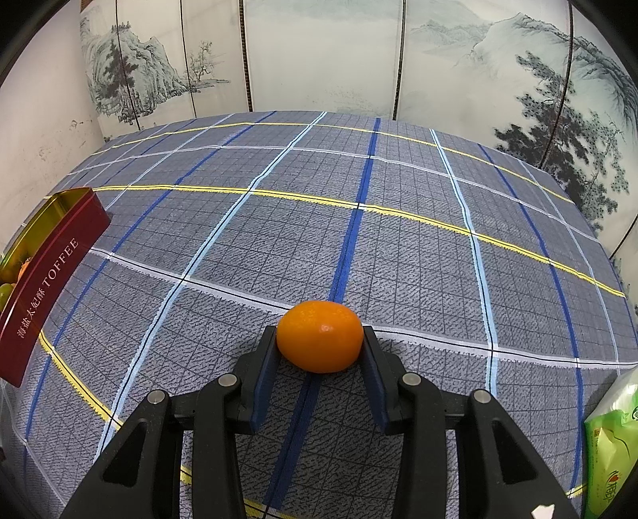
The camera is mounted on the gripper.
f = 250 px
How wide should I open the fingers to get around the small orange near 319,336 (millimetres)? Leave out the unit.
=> 38
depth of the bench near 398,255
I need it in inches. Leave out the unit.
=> 6.5
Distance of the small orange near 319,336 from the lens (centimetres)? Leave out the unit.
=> 9.7
